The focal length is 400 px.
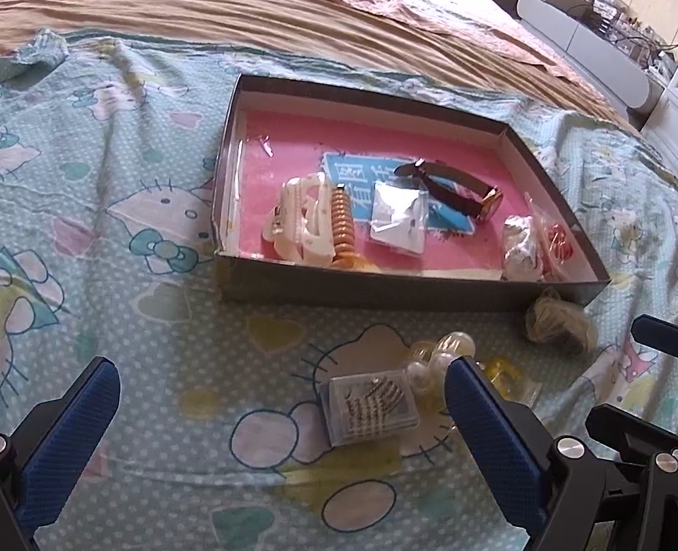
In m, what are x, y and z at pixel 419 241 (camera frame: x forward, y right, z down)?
(0.283, 0.058, -0.024)

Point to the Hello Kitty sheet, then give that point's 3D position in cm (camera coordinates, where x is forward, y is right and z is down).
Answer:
(19, 261), at (19.3, -19.7, -0.6)

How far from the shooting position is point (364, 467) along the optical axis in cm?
18.6

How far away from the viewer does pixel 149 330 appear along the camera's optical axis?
0.197 metres

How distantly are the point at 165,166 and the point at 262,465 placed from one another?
22.3 cm

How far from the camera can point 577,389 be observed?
23.9cm

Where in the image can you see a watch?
(457, 193)

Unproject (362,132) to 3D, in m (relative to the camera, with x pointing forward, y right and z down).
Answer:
(0.376, 0.026, -0.139)

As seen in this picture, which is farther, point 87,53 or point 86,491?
point 87,53

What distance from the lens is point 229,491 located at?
0.161 metres

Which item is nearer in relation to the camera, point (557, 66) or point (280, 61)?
point (280, 61)

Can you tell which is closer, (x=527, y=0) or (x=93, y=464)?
(x=93, y=464)

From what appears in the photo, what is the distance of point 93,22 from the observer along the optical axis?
0.444 m

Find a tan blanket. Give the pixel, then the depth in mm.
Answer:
[215,0], 578 mm

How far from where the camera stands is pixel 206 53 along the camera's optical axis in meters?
0.429

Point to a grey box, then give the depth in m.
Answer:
(411,287), 0.230 m

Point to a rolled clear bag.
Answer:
[558, 323]

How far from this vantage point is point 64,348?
0.175 m

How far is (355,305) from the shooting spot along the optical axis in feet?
0.796

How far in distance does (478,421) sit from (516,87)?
0.699 m

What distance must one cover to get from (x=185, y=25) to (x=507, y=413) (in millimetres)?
620

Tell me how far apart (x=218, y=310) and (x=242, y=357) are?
3.2cm
